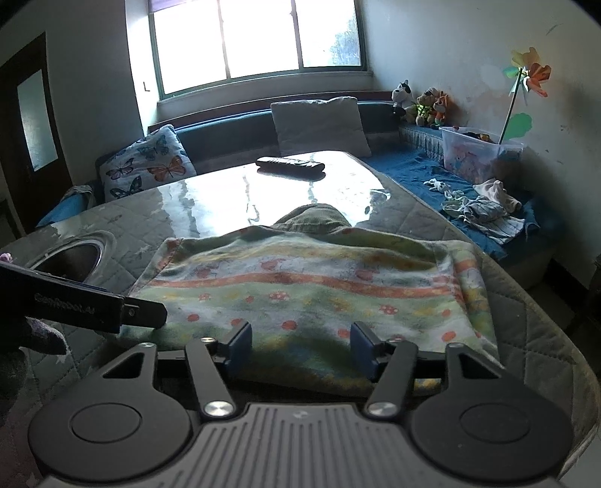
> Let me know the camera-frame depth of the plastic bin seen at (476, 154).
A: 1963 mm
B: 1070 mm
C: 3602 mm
B
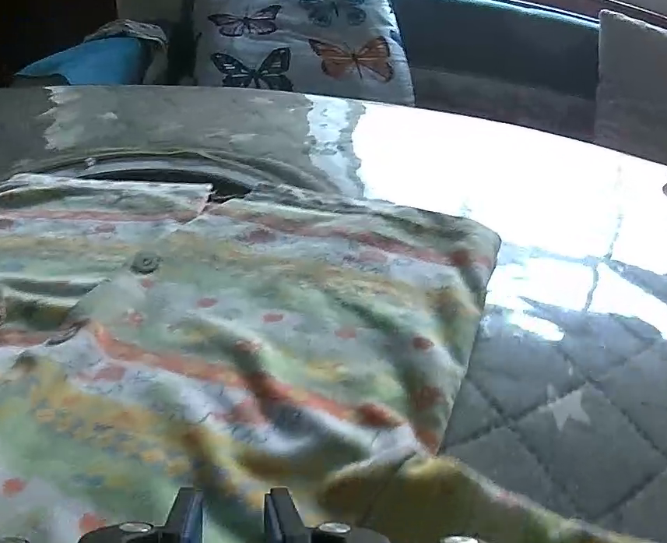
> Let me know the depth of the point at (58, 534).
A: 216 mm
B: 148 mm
B
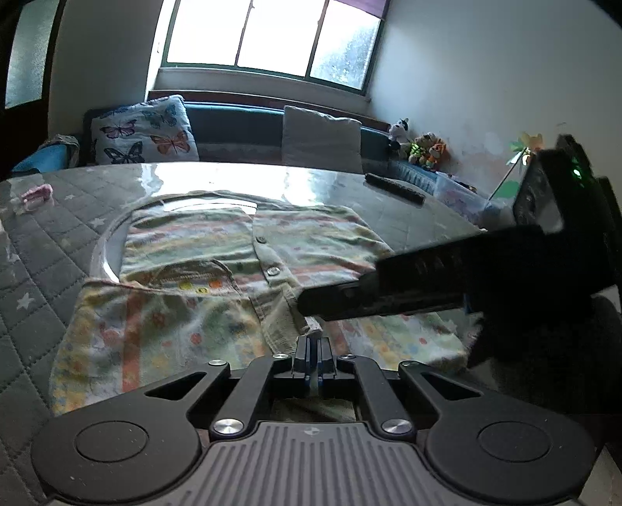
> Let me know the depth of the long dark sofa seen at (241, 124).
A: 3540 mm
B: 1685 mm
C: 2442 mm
B
